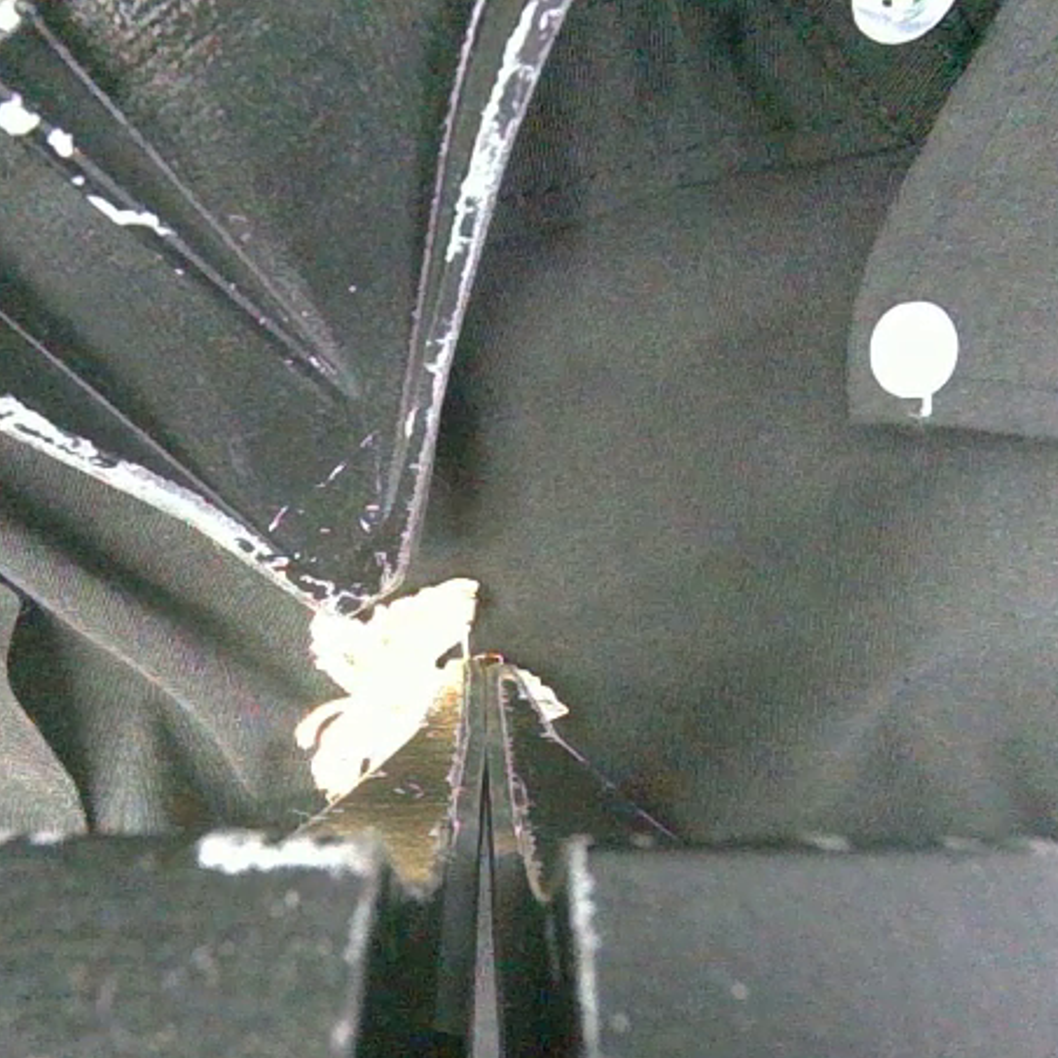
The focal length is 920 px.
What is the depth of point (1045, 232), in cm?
11.1
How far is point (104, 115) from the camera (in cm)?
7.5
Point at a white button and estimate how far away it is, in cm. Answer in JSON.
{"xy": [914, 342], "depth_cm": 11.4}
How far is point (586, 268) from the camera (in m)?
0.126
